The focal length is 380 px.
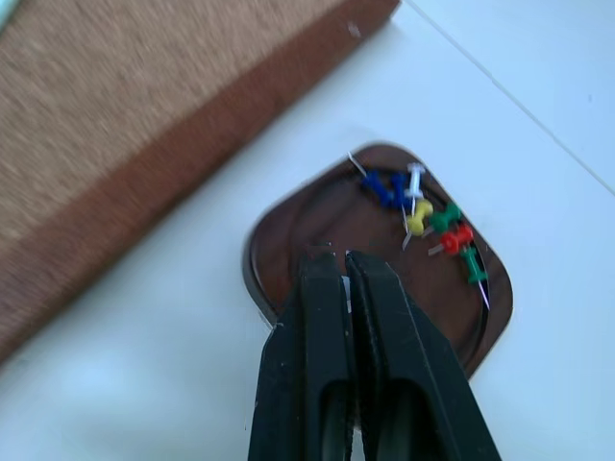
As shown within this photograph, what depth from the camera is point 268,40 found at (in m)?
0.155

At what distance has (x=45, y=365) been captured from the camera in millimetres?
96

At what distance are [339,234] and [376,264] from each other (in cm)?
5.9

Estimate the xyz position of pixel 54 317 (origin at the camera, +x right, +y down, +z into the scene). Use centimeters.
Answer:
(-6.7, 2.3, 10.0)

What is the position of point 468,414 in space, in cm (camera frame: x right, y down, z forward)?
(2.4, 2.7, 5.5)

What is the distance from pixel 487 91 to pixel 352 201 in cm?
12.2

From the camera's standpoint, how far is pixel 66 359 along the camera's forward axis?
0.321 ft

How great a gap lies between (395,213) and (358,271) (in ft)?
0.258

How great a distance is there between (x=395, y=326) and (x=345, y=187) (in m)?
0.089

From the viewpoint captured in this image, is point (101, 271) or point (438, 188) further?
point (438, 188)

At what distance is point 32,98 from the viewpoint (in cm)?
11.4

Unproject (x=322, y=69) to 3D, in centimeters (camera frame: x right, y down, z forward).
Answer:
(0.8, -6.9, 16.0)

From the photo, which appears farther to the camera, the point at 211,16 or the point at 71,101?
the point at 211,16

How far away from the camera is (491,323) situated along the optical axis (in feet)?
0.491

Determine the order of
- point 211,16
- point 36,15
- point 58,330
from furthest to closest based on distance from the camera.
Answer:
point 211,16, point 36,15, point 58,330

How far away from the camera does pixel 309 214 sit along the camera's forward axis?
5.42 inches

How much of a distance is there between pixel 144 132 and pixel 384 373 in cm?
10.6

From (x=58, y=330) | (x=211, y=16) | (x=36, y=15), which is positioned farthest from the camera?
(x=211, y=16)

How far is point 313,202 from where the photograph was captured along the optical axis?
0.140 metres

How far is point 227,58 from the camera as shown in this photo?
0.145m

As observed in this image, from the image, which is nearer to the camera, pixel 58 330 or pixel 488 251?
pixel 58 330

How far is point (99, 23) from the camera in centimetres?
13.1
